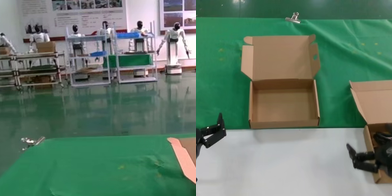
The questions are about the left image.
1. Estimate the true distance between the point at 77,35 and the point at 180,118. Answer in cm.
319
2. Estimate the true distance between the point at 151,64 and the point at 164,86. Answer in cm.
68
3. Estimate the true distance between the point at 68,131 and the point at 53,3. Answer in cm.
382
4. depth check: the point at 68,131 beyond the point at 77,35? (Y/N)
N
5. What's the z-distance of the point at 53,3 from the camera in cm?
586
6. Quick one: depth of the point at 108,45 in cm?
535
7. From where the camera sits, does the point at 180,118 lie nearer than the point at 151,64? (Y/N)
Y
